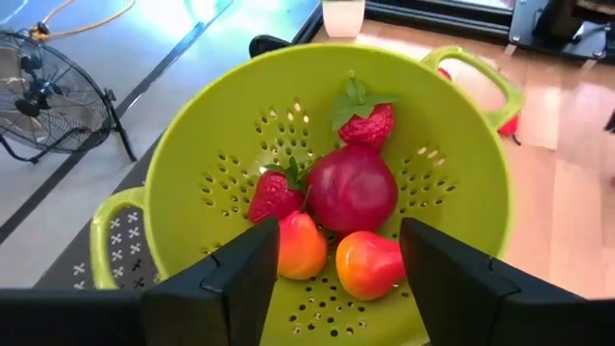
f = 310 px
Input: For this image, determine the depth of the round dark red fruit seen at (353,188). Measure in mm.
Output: 149 mm
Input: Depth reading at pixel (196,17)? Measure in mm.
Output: 2120 mm
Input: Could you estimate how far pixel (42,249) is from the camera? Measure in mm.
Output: 1257 mm
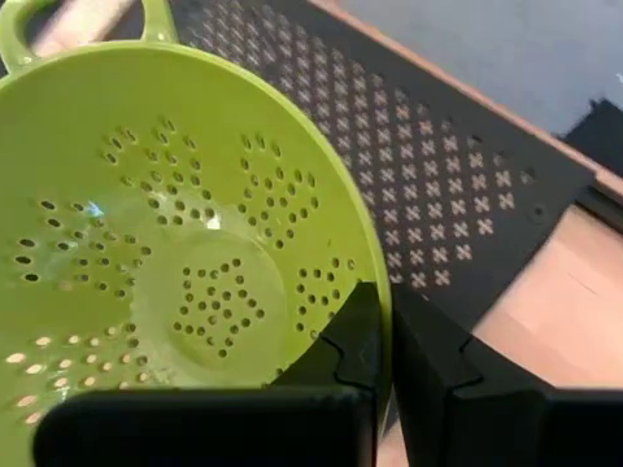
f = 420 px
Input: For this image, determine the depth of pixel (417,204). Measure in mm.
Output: 212 mm
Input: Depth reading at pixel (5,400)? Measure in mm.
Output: 139 mm
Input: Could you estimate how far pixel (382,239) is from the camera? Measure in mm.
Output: 216 mm
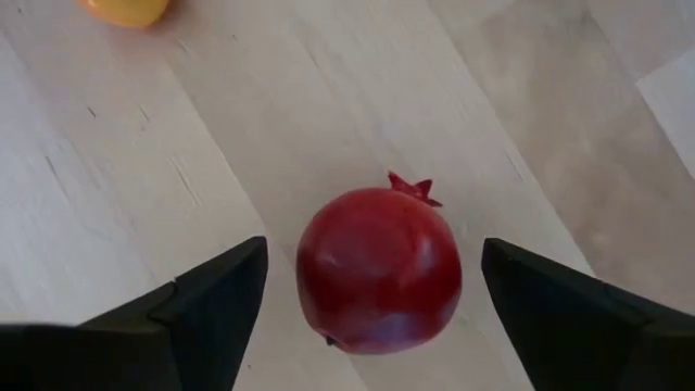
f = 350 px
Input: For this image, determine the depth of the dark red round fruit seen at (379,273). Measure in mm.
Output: 86 mm
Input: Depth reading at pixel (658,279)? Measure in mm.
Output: 128 mm
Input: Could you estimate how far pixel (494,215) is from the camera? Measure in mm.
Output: 129 mm
